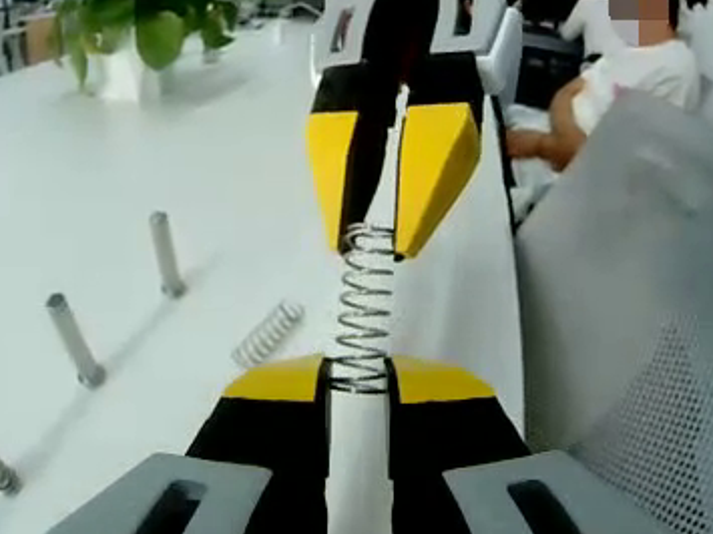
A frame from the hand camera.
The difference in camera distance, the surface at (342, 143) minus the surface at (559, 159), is -76.0 cm.
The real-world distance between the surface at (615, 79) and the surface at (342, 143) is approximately 100.7 cm.
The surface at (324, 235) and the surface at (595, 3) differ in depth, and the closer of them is the surface at (324, 235).
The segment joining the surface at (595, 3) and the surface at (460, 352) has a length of 289.8 cm.
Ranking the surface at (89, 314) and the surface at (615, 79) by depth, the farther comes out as the surface at (615, 79).
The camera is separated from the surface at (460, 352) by 24.3 cm.
